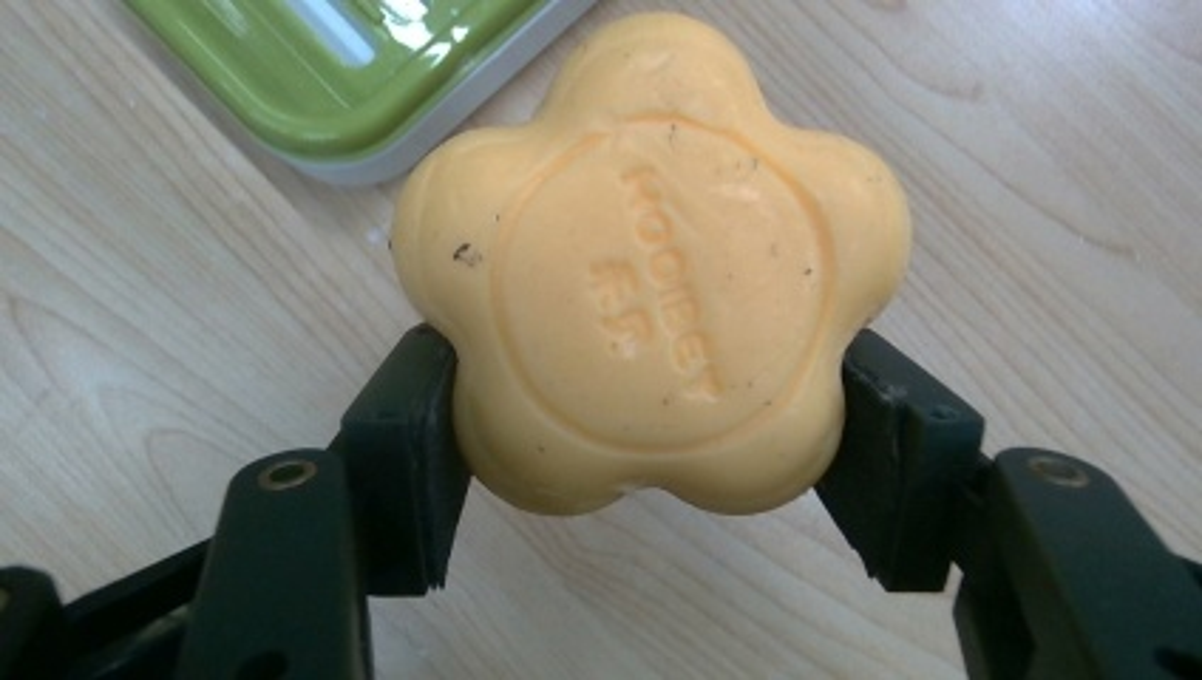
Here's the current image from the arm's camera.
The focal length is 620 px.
Would lifting the green soap dish seen at x=347, y=77 straight up in the picture leave it on the left side of the image?
yes
Which image half, left or right, should the arm drop a lid in so it shares a side with the part of the green soap dish seen at x=347, y=77?
left
